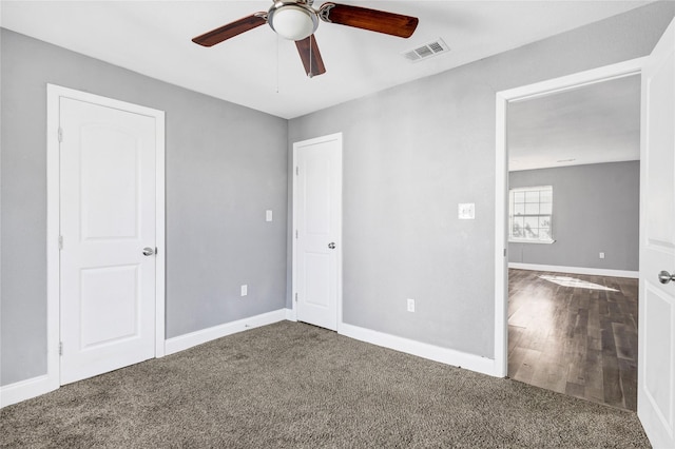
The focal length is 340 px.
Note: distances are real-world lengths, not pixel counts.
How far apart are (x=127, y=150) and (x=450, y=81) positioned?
9.13 ft

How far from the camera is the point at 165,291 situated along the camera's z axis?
3.12m

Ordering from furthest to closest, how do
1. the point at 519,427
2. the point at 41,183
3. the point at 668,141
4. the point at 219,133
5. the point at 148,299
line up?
1. the point at 219,133
2. the point at 148,299
3. the point at 41,183
4. the point at 519,427
5. the point at 668,141

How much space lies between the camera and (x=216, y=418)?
2.10 metres

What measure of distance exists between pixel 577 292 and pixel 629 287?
4.61 feet

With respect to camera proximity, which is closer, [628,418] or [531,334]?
[628,418]

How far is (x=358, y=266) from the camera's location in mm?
3572

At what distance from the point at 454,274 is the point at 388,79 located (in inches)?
72.1

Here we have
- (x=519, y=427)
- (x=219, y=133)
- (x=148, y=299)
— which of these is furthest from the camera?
(x=219, y=133)

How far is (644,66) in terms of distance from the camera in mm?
2049

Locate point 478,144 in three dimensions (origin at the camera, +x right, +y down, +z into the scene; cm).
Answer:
(113, -64, 276)

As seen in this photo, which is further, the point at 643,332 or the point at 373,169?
the point at 373,169

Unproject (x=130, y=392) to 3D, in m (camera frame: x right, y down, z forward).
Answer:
(-1.47, 1.19, 2.43)

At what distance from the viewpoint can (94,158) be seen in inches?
105

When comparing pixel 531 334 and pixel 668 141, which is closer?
pixel 668 141

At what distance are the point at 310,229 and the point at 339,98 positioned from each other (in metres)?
1.48

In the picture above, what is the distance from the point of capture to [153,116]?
304cm

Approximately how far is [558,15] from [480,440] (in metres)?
2.59

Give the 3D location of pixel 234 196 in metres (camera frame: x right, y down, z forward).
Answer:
(-1.11, -0.30, 3.72)

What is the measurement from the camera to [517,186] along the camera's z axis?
8742 millimetres

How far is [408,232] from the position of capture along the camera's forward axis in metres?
3.19

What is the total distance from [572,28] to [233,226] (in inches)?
131

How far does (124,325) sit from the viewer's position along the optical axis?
2863mm
